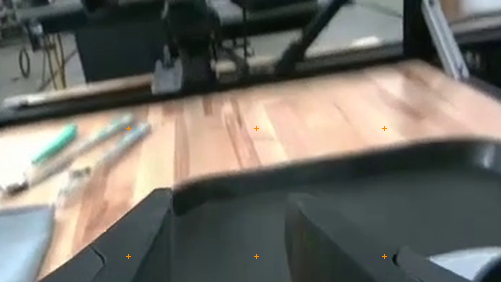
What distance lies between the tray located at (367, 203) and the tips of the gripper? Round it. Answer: 13 in
